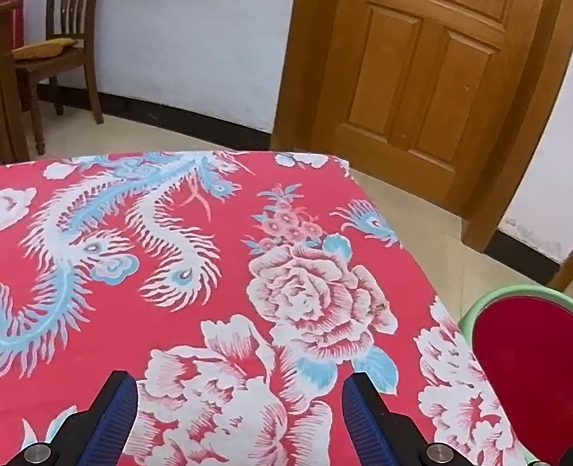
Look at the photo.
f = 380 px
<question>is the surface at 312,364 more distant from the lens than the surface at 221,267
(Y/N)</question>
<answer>N.</answer>
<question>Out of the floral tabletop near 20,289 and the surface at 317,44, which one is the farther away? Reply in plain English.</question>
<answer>The surface at 317,44.</answer>
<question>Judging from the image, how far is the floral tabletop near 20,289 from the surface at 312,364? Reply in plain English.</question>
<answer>0.222 m or so.</answer>
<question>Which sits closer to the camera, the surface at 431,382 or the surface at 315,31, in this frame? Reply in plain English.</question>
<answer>The closer one is the surface at 431,382.</answer>
